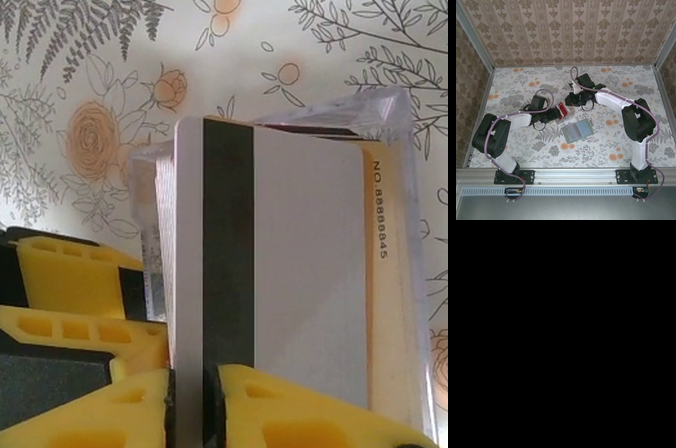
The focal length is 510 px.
<question>Follow the gripper's pointing line: does it get within 5 cm of the stand located at [397, 115]? Reply YES or NO.</question>
<answer>NO</answer>
<question>remaining fingertip advance to the stand located at [397, 115], in centimeters?</question>
<answer>approx. 8.4 cm</answer>
